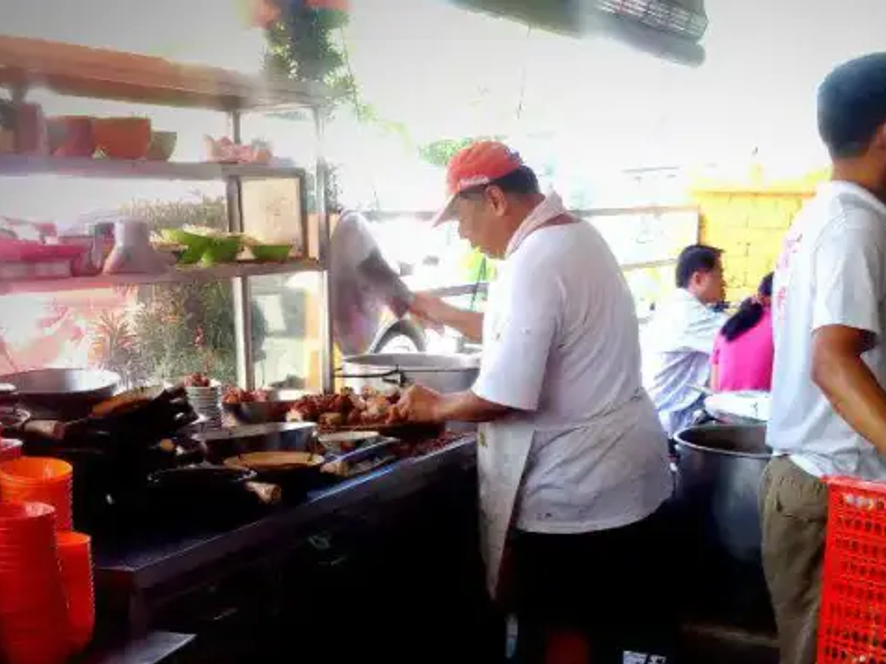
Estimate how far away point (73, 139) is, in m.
2.828
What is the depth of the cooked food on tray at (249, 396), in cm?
342.2
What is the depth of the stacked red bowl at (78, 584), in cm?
186.4
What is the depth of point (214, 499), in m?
2.432
